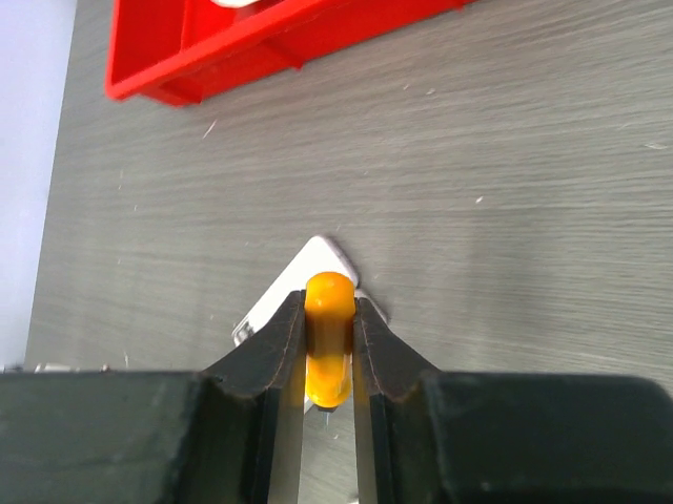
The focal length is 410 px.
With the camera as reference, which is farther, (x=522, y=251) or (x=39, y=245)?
(x=39, y=245)

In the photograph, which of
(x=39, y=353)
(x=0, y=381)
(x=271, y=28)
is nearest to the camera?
(x=0, y=381)

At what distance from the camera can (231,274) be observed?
0.40m

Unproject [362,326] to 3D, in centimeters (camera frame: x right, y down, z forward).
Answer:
(0.6, 1.9, 10.8)

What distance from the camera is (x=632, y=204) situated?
22.0cm

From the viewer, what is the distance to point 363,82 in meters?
0.33

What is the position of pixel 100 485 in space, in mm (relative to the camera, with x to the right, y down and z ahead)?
(-17, 16, 28)

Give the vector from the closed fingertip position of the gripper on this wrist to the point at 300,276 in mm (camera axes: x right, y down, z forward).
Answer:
(-27, 2, 179)

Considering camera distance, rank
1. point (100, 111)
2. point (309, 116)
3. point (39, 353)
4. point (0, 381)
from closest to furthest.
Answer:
point (0, 381), point (309, 116), point (100, 111), point (39, 353)

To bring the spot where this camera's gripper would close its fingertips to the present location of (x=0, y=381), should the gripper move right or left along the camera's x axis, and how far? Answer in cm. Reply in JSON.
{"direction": "left", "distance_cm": 2.5}

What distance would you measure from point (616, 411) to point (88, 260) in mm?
661

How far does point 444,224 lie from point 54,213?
658mm

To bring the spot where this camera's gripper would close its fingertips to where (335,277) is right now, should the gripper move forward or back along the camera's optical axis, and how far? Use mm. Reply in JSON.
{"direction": "back", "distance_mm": 26}

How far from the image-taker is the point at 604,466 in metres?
0.03

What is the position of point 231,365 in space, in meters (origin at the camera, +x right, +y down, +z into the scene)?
(-0.021, 0.022, 0.080)

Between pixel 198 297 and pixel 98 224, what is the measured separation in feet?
0.83

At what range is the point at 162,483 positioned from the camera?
30mm

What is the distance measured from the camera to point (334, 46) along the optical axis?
0.34 metres

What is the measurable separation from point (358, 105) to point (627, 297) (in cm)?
23.0

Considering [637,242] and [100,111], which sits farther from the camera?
[100,111]

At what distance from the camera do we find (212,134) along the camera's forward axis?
1.446 ft

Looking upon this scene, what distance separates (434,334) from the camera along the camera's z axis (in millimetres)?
277

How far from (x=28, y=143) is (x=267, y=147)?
22.35 inches

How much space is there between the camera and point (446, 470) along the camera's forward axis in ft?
0.11

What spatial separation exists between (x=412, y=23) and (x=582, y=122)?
0.15 metres

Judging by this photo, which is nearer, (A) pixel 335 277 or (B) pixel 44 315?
(A) pixel 335 277

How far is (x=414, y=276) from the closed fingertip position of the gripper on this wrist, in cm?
15.2
